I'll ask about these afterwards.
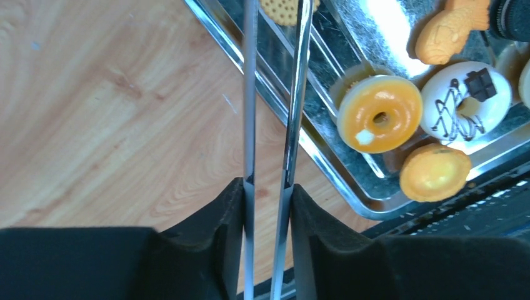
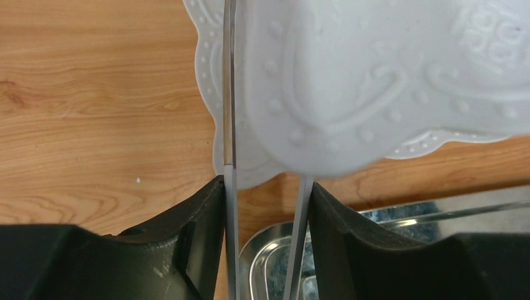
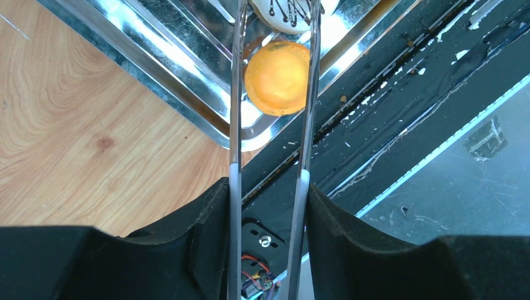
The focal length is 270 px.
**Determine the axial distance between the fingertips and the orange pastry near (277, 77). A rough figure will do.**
Around 106 mm

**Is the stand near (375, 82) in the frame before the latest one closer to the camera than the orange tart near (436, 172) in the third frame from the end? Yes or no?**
Yes

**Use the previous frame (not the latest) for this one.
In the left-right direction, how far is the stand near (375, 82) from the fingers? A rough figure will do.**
Right: 67 mm

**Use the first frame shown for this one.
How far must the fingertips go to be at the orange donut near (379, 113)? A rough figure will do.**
Around 133 mm

